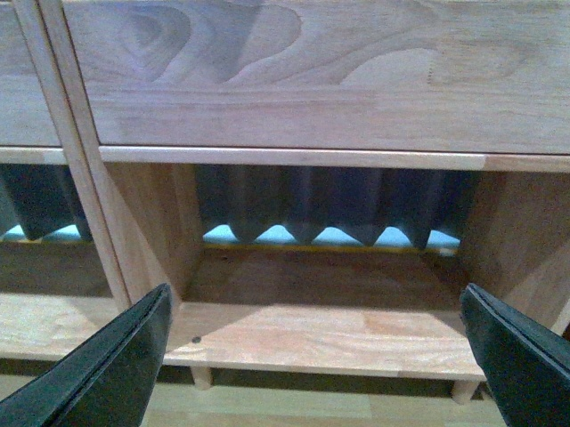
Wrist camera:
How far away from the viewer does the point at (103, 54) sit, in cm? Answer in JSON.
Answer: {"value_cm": 32.0}
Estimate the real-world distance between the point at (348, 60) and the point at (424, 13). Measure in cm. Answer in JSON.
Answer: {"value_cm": 7.0}
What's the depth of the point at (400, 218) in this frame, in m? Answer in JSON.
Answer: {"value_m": 0.814}
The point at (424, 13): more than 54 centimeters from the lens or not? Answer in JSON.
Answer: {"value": false}
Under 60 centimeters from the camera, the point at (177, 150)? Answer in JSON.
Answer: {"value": true}
